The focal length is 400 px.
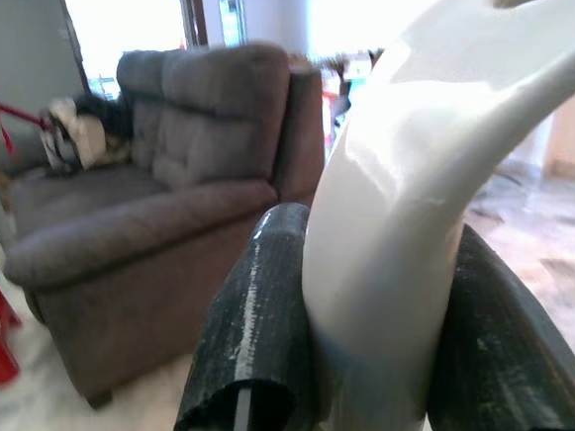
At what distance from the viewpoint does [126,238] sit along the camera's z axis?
3.147 feet

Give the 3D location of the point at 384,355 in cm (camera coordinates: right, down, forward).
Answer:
(1.4, 2.0, 5.8)

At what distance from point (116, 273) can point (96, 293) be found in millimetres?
63

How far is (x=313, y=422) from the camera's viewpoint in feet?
0.208

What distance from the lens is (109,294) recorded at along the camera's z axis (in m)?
0.968

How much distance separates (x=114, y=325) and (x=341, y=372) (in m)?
1.069

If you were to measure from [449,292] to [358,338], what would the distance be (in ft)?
0.052

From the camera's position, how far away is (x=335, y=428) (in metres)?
0.067

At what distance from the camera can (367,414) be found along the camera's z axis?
0.064m

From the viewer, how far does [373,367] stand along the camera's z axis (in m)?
0.059

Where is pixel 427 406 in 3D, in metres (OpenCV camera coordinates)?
(0.023, 0.031, 0.066)

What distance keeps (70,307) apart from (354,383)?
1.027 m

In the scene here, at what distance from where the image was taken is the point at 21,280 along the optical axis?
2.887 feet

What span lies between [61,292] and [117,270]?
0.406 feet

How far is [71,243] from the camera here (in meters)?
0.924

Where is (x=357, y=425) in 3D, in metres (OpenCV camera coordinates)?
(0.011, 0.034, 0.066)

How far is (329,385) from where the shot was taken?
63mm

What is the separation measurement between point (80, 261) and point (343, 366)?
98.0 centimetres
